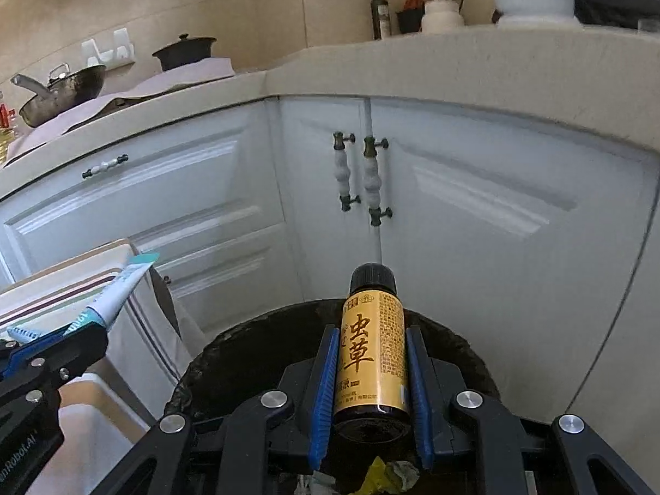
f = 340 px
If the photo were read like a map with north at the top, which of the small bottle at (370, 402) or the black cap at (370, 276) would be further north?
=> the black cap
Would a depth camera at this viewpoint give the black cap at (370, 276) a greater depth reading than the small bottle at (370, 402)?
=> yes
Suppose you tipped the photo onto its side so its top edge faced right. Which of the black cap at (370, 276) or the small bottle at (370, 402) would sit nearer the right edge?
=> the black cap
